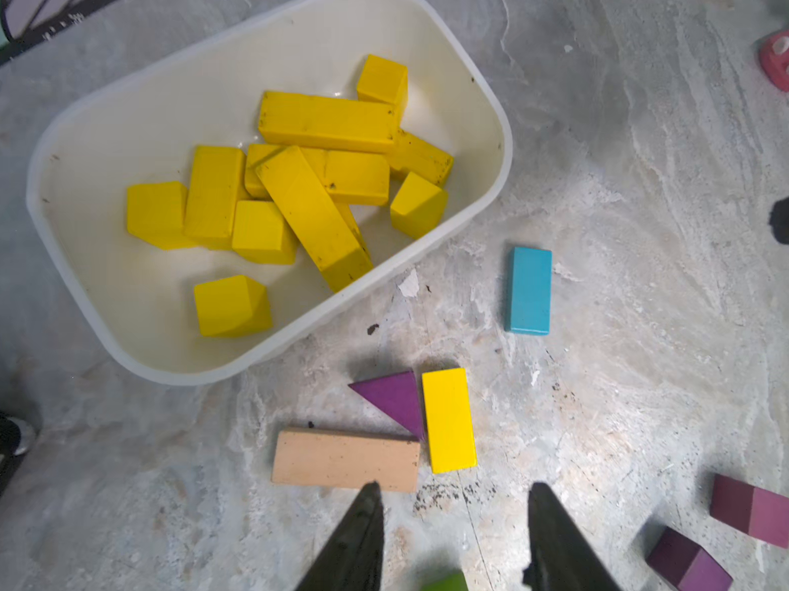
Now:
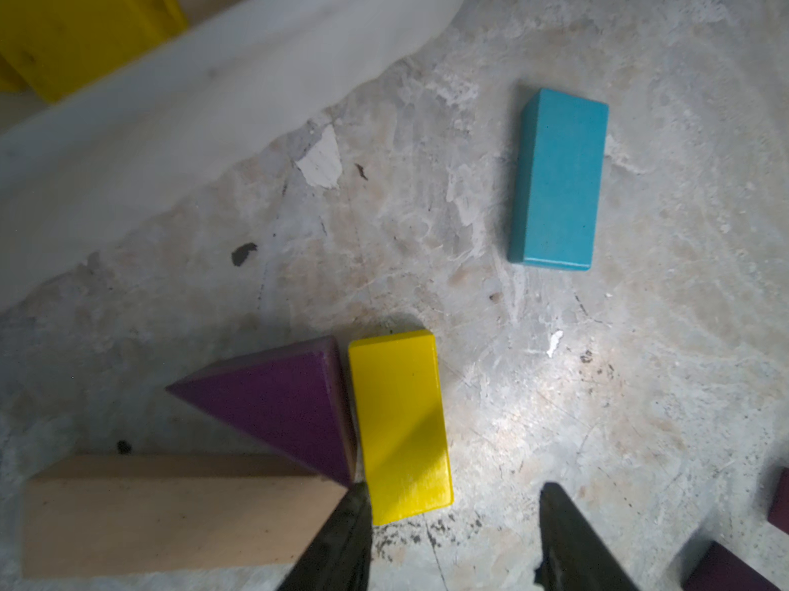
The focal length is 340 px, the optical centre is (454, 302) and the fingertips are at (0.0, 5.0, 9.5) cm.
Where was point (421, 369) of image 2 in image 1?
[459, 389]
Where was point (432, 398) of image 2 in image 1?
[465, 406]
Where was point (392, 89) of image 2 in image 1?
[443, 250]
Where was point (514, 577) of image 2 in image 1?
[519, 532]
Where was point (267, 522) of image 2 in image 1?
[379, 464]
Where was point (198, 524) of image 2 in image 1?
[348, 461]
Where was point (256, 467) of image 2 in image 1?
[373, 436]
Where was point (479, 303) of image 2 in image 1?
[489, 354]
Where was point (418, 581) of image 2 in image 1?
[457, 525]
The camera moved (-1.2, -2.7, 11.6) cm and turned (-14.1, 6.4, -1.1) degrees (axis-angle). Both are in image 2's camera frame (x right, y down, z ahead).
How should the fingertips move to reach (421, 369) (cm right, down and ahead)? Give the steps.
Same point in image 1: (459, 389)
Lens distortion: small, but non-square pixels can throw off triangulation
Depth ~ 11.9 cm
Right of the camera ~ -1.2 cm
Down from the camera ~ 2.2 cm
From the fingertips = (right, down, depth) - fingertips = (-1.2, 2.2, 11.9) - (0.0, 5.0, 9.5) = (-1.2, -2.8, 2.4) cm
Would closing now pinch that exact spot? no
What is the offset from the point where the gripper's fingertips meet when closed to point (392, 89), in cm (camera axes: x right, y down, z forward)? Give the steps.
Same point in image 1: (443, 250)
Lens distortion: small, but non-square pixels can throw off triangulation
Depth ~ 12.5 cm
Right of the camera ~ -2.3 cm
Down from the camera ~ -7.4 cm
From the fingertips = (right, down, depth) - fingertips = (-2.3, -7.4, 12.5) - (0.0, 5.0, 9.5) = (-2.3, -12.4, 3.0) cm
Would closing now pinch that exact spot? no
